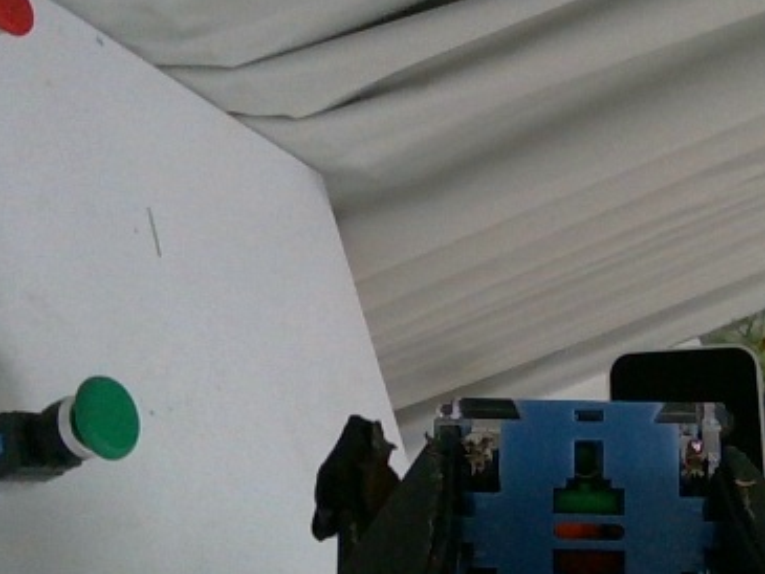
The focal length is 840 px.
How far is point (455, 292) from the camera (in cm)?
114.5
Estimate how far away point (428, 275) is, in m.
1.086
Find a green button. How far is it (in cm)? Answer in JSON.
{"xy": [105, 420], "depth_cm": 36.5}
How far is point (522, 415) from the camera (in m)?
0.095
